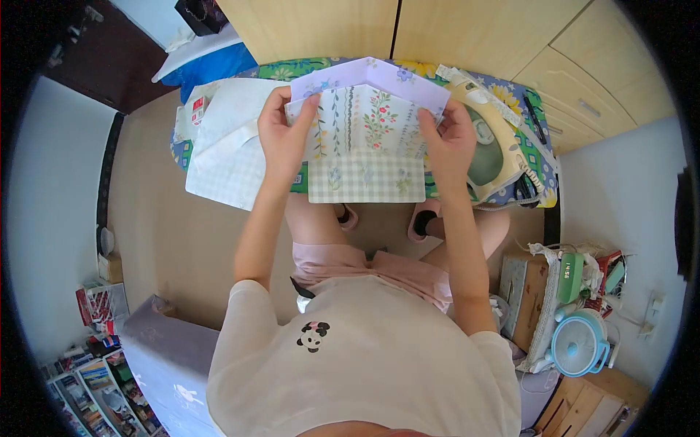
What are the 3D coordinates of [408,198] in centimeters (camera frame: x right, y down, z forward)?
(10.2, -4.4, 38.0)

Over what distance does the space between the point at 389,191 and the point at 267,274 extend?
9.63 inches

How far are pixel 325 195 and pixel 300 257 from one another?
0.19 metres

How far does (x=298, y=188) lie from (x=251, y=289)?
0.19 meters

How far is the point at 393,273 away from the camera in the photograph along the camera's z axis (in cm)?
51.9

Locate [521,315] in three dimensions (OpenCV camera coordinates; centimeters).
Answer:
(65.6, 35.0, 61.4)

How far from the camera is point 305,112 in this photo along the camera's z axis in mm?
222

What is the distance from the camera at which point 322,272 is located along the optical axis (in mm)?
507

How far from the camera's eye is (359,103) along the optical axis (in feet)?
0.87

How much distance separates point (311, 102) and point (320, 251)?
33.4 centimetres

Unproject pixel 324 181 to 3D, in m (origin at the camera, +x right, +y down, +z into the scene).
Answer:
(-0.044, -0.072, 0.381)

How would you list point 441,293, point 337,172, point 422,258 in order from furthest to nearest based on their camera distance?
1. point 422,258
2. point 441,293
3. point 337,172

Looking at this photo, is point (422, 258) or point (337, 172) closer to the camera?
point (337, 172)

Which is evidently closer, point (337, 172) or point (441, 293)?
point (337, 172)

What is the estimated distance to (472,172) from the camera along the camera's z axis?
1.115ft

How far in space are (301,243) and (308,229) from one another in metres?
0.04

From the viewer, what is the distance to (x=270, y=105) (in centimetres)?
21.0

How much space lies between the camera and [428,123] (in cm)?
22.7

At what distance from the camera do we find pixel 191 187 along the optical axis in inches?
14.81

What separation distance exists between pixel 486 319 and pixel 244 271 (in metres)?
0.38

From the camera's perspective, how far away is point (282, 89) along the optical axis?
0.678 ft

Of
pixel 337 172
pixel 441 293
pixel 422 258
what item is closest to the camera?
pixel 337 172
